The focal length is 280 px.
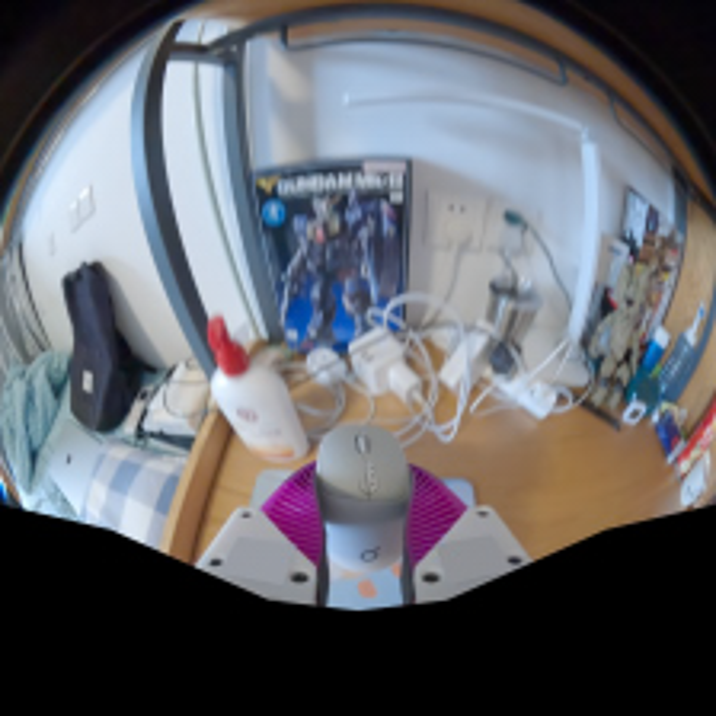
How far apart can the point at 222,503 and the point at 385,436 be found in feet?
0.872

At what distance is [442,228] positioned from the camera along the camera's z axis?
362 mm

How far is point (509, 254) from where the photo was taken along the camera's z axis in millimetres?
362

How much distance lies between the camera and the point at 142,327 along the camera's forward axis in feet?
1.859

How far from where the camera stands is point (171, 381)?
1.550 ft

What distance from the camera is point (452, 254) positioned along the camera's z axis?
39.2 cm

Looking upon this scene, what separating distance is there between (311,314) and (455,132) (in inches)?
13.49

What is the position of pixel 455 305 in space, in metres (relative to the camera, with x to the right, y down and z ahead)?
(0.166, -0.089, 0.455)

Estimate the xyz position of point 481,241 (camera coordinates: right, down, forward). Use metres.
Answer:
(0.184, -0.174, 0.367)

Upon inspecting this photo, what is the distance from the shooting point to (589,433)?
1.007ft

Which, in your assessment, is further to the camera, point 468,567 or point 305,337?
point 305,337

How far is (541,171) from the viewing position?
0.270 metres

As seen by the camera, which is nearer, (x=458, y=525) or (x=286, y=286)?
(x=458, y=525)

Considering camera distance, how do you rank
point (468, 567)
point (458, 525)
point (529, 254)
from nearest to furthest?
point (468, 567)
point (458, 525)
point (529, 254)

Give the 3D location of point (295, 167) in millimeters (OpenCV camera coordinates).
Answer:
(-72, -217, 261)

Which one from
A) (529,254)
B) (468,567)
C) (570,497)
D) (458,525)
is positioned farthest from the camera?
(529,254)

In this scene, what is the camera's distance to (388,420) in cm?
36.7

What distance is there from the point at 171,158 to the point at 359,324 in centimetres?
45.2

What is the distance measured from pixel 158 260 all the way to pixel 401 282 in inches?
11.41

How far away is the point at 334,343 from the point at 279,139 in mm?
330

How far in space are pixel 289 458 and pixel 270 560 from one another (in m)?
0.268

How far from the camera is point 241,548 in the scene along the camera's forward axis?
70 millimetres

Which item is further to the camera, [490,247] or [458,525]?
[490,247]
